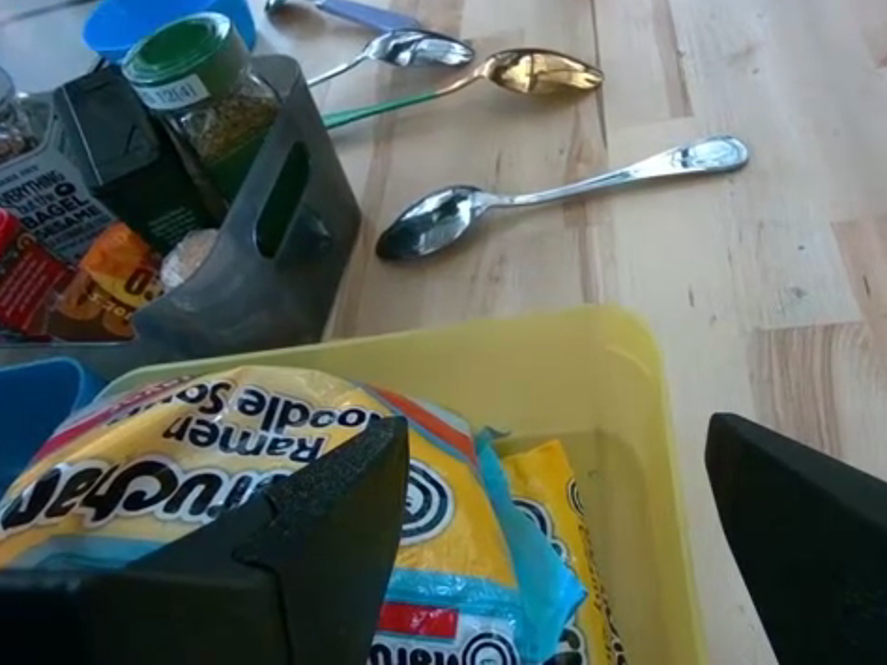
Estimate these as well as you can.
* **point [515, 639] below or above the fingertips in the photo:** Below
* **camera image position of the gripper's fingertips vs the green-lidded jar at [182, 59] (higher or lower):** Lower
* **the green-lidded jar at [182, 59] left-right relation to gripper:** Left
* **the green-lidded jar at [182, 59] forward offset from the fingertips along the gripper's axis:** 5.7 inches
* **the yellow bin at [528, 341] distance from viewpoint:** 7.2 inches
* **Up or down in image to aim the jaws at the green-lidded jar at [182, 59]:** Up
